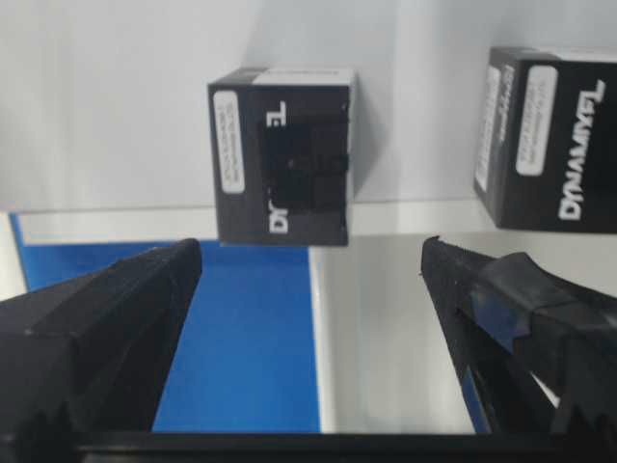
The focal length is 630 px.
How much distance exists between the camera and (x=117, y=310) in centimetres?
10.4

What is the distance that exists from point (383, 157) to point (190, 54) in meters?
0.090

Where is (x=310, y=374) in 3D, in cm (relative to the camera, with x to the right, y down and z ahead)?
(0.4, 8.6, 40.4)

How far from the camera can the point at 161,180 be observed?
27.8 centimetres

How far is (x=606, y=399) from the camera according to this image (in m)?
0.084

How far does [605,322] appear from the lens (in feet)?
0.311

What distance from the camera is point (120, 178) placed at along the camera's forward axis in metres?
0.280

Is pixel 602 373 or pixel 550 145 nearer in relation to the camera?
pixel 602 373

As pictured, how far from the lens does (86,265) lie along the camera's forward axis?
1.268 feet

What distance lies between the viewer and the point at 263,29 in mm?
249

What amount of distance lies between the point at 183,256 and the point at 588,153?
0.140 m

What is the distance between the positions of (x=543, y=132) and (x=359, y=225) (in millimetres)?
96

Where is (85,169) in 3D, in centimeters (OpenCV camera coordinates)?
(-9.8, -3.2, 28.0)

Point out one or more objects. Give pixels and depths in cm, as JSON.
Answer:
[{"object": "box", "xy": [279, 169], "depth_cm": 21.6}]

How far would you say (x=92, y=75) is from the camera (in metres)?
0.263

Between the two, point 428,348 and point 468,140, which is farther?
point 428,348

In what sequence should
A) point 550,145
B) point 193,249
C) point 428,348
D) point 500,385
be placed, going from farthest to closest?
1. point 428,348
2. point 550,145
3. point 193,249
4. point 500,385

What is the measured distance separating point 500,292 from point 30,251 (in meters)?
0.335
